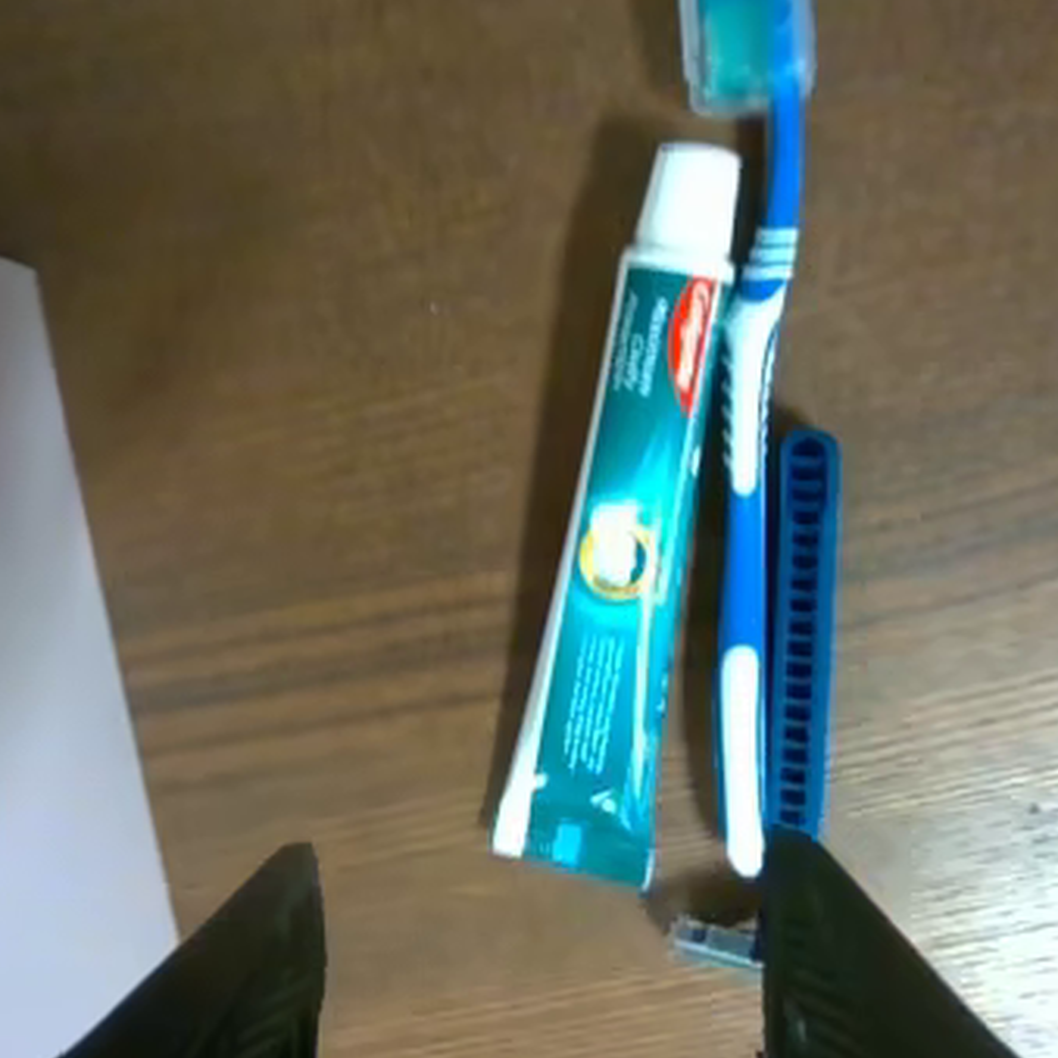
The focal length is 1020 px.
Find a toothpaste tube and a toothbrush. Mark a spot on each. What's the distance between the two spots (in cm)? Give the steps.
Toothpaste tube: at (578, 809), depth ≈ 21.0 cm
Toothbrush: at (772, 260), depth ≈ 19.6 cm
Difference across the image ≈ 11.6 cm
Depth difference = 21.0 - 19.6 = 1.4 cm
Straight-line distance = √(difference across the image² + depth difference²) = √(11.6² + 1.4²) = 11.7 cm
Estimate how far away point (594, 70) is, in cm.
20.6
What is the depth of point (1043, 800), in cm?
21.5
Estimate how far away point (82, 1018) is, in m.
0.175
